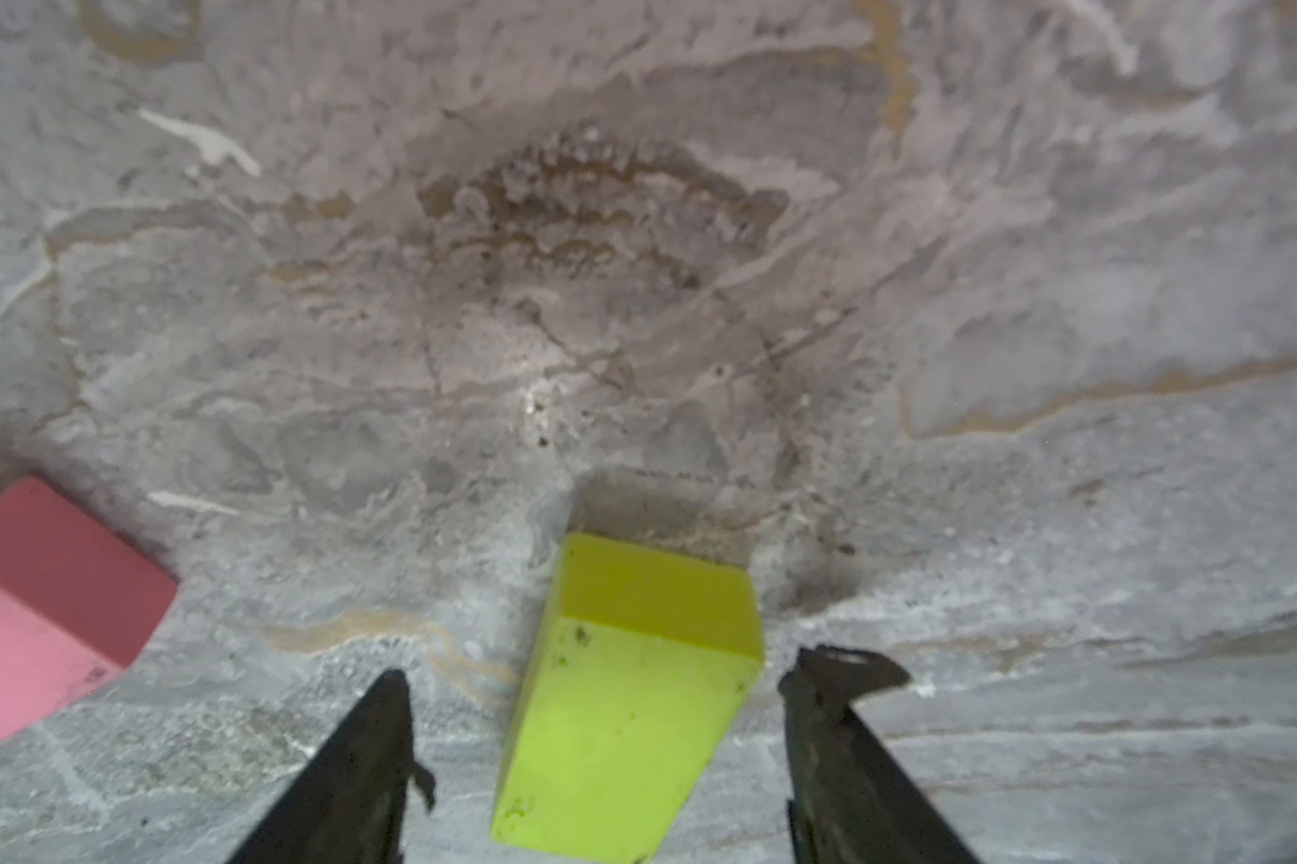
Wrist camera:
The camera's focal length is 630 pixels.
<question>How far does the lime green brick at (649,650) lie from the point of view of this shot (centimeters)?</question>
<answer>Around 8.5 centimeters.</answer>
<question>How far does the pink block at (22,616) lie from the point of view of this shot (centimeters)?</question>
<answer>Around 8.7 centimeters.</answer>
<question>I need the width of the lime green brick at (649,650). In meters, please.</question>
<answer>Around 0.030 meters.</answer>
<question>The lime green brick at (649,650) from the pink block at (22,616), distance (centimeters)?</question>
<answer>Around 8.6 centimeters.</answer>
